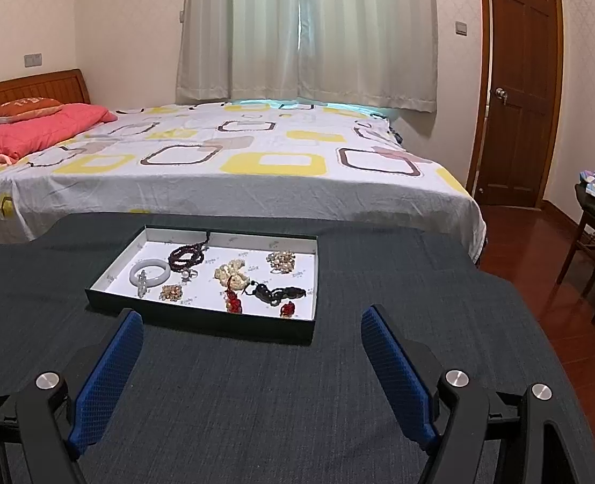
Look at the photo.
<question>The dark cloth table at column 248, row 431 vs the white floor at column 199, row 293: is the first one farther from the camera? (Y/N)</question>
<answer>N</answer>
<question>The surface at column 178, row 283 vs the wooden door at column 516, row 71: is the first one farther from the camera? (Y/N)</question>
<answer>N</answer>
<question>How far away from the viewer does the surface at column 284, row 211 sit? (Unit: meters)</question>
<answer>0.73</answer>
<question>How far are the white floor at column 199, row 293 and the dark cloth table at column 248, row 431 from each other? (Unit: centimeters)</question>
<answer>23</answer>
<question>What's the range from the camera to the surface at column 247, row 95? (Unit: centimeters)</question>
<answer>187</answer>
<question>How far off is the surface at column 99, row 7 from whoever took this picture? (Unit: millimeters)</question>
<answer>1586</answer>
